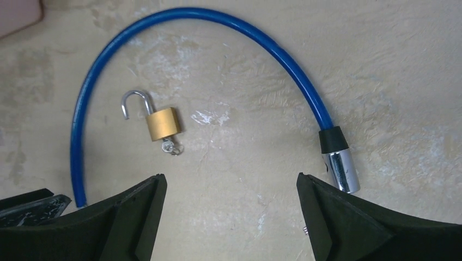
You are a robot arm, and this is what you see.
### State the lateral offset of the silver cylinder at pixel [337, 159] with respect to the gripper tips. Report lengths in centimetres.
Right by 9.3 centimetres

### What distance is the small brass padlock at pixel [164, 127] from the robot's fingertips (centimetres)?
15.0 centimetres

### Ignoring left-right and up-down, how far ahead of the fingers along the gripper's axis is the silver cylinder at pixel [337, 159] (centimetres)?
4.5 centimetres

